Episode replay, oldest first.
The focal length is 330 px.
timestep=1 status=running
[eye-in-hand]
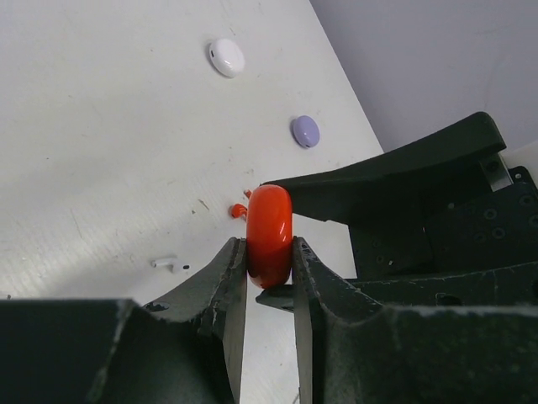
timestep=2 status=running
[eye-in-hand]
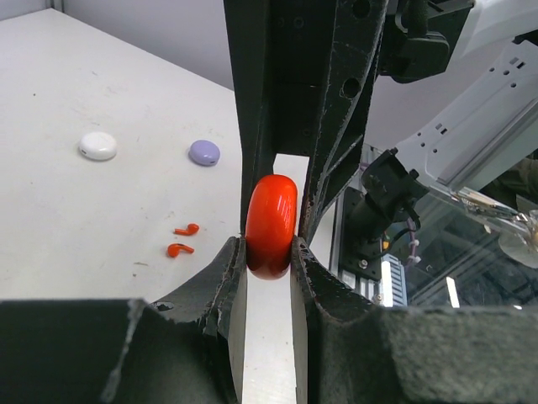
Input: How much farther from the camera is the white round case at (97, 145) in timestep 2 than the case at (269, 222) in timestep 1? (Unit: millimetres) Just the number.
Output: 322
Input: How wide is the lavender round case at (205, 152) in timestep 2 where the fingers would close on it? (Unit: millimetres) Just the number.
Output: 49
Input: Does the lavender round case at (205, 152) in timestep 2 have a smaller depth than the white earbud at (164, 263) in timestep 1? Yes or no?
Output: no
